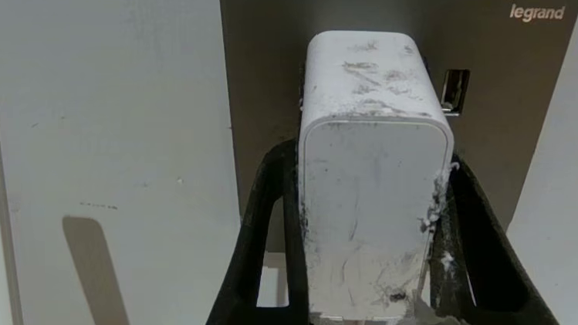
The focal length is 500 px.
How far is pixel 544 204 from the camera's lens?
0.164 metres

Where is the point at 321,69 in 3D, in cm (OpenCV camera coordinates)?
(0.7, -2.1, 11.1)

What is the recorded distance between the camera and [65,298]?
0.672ft

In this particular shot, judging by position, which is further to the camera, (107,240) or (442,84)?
(107,240)

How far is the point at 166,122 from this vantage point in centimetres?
15.8

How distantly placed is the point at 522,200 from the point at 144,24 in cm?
13.2

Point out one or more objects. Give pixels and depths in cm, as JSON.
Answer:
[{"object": "white adapter", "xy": [373, 202], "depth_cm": 10.2}, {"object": "grey wall socket", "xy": [518, 87], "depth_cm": 13.2}]

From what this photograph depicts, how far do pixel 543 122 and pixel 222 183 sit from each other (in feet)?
0.329

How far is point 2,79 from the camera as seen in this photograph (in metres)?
0.156

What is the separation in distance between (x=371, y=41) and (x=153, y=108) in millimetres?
72

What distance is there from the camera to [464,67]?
0.130 meters

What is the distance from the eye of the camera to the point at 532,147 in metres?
0.142

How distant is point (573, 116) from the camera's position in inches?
5.79

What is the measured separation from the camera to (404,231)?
0.104 meters

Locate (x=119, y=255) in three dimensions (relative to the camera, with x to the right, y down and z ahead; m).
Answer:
(-0.064, 0.035, 0.190)

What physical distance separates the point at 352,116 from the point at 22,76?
0.112 metres

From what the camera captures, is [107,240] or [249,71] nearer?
[249,71]

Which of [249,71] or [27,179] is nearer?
[249,71]
